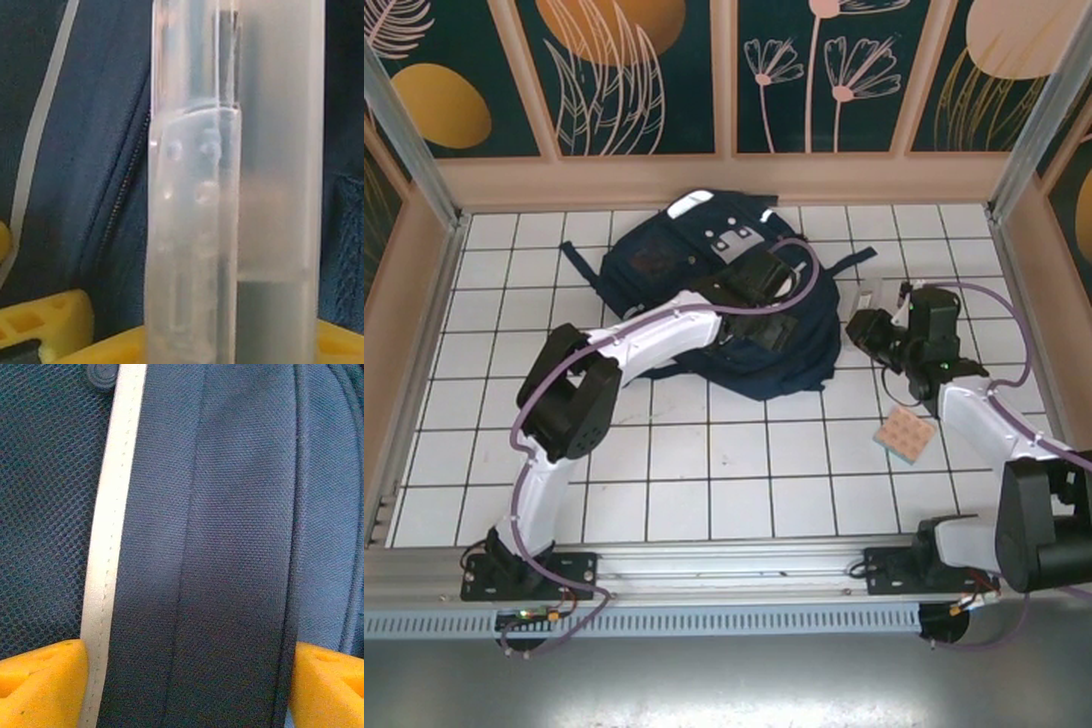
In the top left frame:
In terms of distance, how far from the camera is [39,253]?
0.760ft

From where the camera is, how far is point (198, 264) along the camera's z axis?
56mm

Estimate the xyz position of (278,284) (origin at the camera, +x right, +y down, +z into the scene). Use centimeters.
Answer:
(0.9, 1.0, 5.6)

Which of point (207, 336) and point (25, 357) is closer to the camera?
point (207, 336)

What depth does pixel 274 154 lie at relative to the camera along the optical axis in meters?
0.06

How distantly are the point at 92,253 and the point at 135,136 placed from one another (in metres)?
0.04

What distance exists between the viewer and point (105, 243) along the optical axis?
0.21 meters

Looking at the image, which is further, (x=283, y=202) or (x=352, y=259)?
(x=352, y=259)

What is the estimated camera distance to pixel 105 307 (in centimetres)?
20.7

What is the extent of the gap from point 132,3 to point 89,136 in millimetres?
50

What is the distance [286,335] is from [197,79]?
2.6 cm

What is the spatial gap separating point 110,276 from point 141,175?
0.122 ft

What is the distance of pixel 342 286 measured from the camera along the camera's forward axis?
0.541ft

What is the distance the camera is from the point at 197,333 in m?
0.06

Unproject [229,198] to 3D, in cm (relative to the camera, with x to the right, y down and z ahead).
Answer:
(0.5, 0.2, 5.5)

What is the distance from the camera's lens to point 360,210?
165 mm

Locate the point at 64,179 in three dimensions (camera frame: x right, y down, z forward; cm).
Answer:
(-4.4, -0.1, 22.4)

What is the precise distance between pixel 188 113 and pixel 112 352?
0.04 metres

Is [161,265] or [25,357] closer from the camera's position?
[161,265]

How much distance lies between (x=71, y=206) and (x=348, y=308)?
4.18 inches

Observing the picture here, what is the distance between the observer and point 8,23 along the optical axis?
0.27 metres
